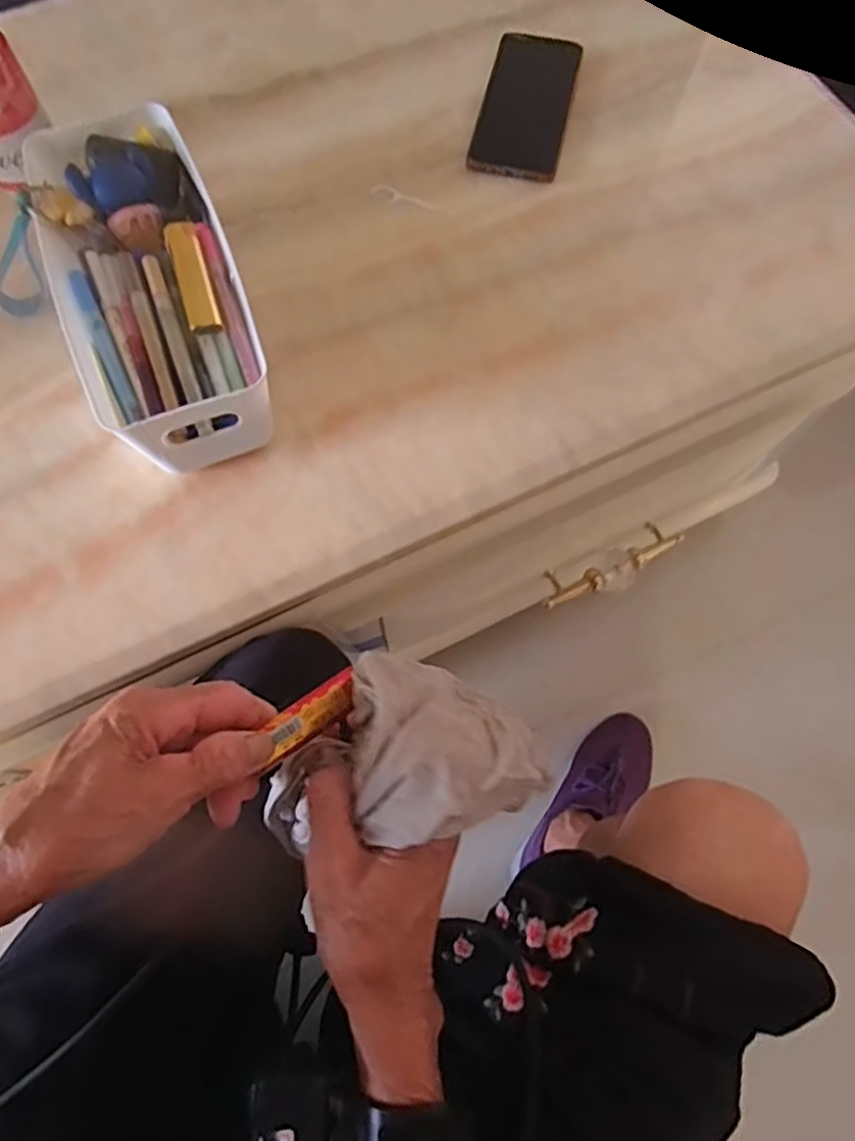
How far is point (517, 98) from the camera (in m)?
0.571
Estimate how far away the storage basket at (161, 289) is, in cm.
45.6
